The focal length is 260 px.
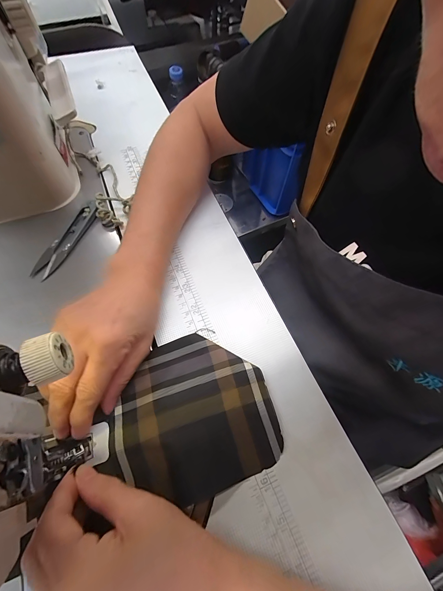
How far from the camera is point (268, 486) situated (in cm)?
19.0

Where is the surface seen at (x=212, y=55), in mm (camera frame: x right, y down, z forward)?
(-20, -527, 567)

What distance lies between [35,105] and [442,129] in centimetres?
37.8

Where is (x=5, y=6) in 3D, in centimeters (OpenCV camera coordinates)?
(-18.1, -24.2, 21.6)

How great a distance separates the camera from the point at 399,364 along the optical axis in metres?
0.207

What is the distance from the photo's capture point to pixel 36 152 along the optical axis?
0.253m

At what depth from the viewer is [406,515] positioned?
26.15 inches

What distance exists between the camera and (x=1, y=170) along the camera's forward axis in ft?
0.797

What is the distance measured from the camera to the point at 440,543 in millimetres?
619

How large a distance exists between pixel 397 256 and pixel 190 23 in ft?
8.560

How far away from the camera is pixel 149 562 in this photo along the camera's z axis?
0.130 m

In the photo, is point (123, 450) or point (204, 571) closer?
point (204, 571)

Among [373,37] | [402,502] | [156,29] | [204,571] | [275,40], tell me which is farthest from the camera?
[156,29]

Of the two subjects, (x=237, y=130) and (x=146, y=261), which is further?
(x=237, y=130)

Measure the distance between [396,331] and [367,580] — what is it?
0.542 feet

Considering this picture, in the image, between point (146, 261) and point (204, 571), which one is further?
point (146, 261)

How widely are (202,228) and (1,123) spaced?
19.3 cm

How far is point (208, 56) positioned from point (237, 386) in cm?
70.2

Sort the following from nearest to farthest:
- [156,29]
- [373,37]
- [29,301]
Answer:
[373,37] → [29,301] → [156,29]

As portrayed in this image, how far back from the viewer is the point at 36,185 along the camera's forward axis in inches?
10.68

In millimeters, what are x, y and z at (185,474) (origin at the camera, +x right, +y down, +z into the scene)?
(-26, 130, 187)

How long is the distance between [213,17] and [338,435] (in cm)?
286.9

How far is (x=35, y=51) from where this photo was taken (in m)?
0.288
